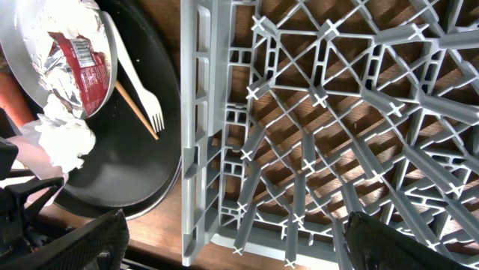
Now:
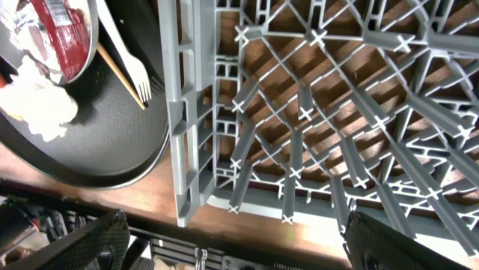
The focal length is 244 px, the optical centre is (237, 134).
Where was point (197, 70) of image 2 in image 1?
[209, 117]
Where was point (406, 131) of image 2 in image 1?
[405, 180]
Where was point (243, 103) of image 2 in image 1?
[251, 152]
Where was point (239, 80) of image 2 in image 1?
[247, 126]
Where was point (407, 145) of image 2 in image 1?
[406, 193]
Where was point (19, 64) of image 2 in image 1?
[45, 103]
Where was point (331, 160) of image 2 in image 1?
[333, 204]
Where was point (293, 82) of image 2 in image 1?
[297, 130]
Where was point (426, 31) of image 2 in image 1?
[417, 92]
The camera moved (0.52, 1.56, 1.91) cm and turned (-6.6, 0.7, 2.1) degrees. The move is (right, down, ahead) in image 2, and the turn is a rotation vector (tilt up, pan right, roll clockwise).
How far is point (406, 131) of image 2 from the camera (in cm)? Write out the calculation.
Same point in image 1: (405, 180)
Lens distortion: small
With the camera's turn undone = (405, 180) rotated by (6.6, -0.7, -2.1) degrees = (399, 145)
Parallax in y = 145 - 131 = 14 px
Pixels from centre = 145 - 134 = 11 px
Depth = (focal length × move down - pixels from centre × move ahead) / parallax = (244 × 1.56 - 11 × 1.91) / 14 = (380.64 - 21.01) / 14 = 359.63 / 14 = 25.7 cm
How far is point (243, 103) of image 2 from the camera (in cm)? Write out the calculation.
Same point in image 1: (251, 152)
Lens distortion: small
With the camera's turn undone = (251, 152) rotated by (6.6, -0.7, -2.1) degrees = (248, 123)
Parallax in y = 123 - 103 = 20 px
Pixels from centre = 123 - 134 = -11 px
Depth = (focal length × move down - pixels from centre × move ahead) / parallax = (244 × 1.56 - (-11) × 1.91) / 20 = (380.64 - (-21.01)) / 20 = 401.65 / 20 = 20.1 cm
